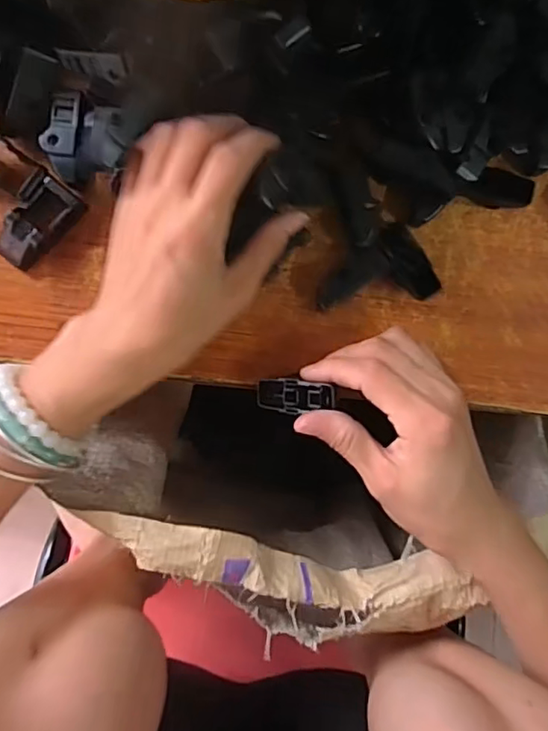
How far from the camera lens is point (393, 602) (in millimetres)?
326

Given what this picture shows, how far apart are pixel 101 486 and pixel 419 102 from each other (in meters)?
0.28

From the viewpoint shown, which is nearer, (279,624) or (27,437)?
(27,437)

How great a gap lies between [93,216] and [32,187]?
33 mm

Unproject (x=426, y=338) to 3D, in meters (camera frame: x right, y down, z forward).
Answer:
(0.090, -0.017, 0.330)

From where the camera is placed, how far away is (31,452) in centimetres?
27.9

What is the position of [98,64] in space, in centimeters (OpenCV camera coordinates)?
(-9.0, -15.6, 28.8)

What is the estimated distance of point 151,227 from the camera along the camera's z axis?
26.3 cm

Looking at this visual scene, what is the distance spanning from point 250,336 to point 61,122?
151 millimetres

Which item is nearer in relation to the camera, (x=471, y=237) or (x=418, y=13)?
(x=418, y=13)

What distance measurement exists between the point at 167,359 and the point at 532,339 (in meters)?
0.21

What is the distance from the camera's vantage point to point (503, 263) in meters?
0.33

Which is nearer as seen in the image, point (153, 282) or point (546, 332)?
point (153, 282)

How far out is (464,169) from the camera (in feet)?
0.96

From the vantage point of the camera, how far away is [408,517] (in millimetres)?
282

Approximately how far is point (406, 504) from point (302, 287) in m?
0.13

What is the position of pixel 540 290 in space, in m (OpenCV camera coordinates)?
(0.163, -0.047, 0.333)

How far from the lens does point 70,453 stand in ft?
0.94

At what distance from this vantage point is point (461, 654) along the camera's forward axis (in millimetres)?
333

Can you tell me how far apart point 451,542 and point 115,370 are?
18.2 centimetres

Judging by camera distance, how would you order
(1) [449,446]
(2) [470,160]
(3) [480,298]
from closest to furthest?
(1) [449,446], (2) [470,160], (3) [480,298]

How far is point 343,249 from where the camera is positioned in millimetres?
322

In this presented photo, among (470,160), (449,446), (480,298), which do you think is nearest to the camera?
(449,446)
